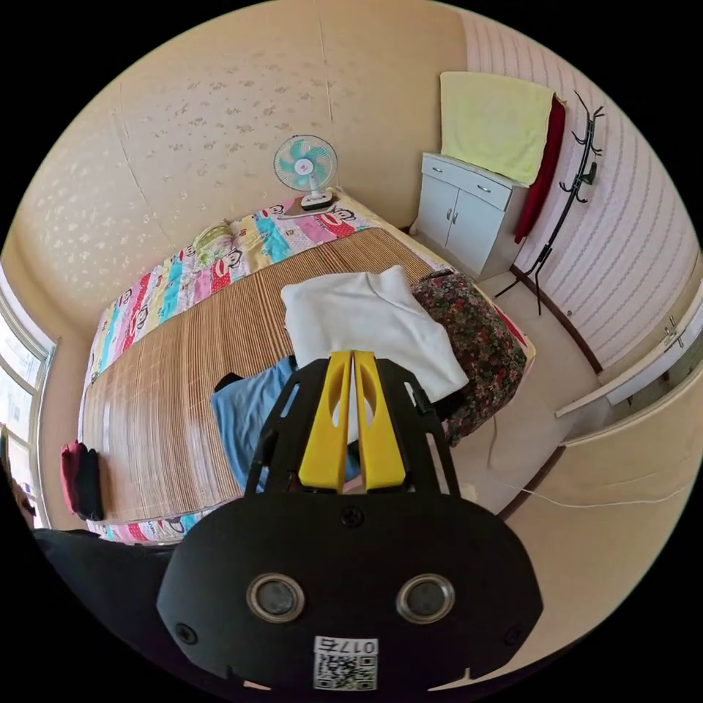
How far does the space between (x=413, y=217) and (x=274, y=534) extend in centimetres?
240.8

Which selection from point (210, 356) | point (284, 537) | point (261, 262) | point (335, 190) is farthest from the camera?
point (335, 190)

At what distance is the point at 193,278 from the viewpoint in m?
0.932

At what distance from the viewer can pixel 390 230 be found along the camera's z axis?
893 millimetres

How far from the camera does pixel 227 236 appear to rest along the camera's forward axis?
102.7 cm

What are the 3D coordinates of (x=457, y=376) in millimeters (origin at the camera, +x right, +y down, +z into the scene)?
(158, 28, 270)

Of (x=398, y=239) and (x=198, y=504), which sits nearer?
(x=198, y=504)

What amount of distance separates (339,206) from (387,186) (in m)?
0.745

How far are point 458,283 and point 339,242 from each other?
58.2 cm

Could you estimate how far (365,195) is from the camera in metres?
1.424

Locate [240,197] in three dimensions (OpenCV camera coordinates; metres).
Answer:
(-0.772, -1.149, 1.080)

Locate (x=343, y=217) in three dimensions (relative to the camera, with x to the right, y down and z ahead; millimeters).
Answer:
(-28, -799, 1015)

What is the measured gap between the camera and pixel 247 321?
71.0cm

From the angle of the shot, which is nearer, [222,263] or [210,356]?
[210,356]

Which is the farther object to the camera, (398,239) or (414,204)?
(414,204)

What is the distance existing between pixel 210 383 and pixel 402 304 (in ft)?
2.108

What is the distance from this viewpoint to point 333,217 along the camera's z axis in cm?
103.4

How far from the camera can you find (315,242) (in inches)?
36.04

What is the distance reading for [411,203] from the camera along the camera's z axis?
1.634m

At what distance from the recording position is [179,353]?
679 mm

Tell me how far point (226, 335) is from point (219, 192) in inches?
46.78

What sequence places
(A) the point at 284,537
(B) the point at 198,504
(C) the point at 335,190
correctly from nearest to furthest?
(A) the point at 284,537
(B) the point at 198,504
(C) the point at 335,190

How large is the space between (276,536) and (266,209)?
178.5cm
